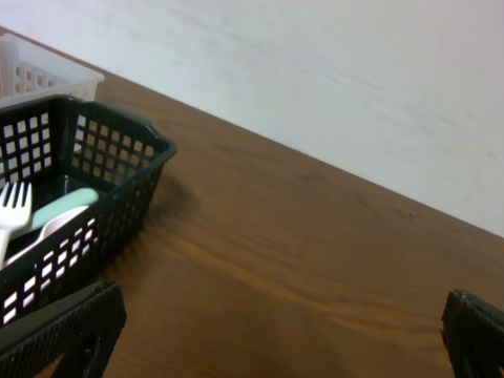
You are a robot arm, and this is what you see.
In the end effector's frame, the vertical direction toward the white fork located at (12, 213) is down.
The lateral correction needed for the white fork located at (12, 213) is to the left.
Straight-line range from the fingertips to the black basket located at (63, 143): 0.327 m.
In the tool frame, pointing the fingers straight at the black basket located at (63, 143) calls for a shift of 0.214 m left and 0.027 m down.
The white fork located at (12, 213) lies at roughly 0.273 m from the camera.
